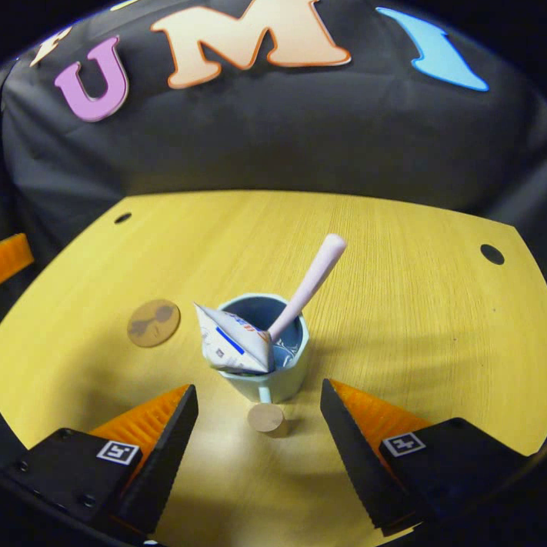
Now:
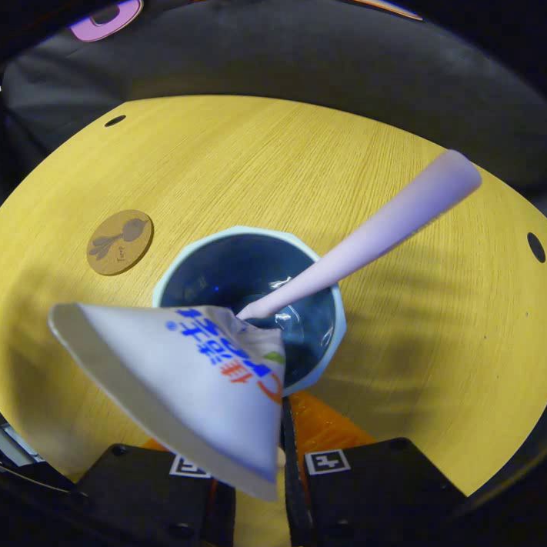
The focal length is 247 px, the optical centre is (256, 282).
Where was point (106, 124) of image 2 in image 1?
[115, 221]
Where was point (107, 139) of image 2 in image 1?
[120, 237]
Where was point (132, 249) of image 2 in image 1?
[166, 327]
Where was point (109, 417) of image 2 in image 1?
hidden
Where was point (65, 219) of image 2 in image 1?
[100, 305]
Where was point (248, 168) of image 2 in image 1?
[242, 258]
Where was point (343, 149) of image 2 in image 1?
[310, 230]
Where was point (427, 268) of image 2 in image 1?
[387, 304]
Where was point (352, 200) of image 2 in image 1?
hidden
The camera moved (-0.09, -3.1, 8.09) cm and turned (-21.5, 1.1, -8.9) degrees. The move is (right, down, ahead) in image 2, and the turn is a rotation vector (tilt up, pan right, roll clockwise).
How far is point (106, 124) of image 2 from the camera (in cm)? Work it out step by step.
Same point in image 1: (115, 221)
Lens distortion: too large to triangulate
Depth by eye ≈ 35.6 cm
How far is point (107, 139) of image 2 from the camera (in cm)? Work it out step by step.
Same point in image 1: (120, 237)
Lens distortion: too large to triangulate
Depth by eye ≈ 31.9 cm
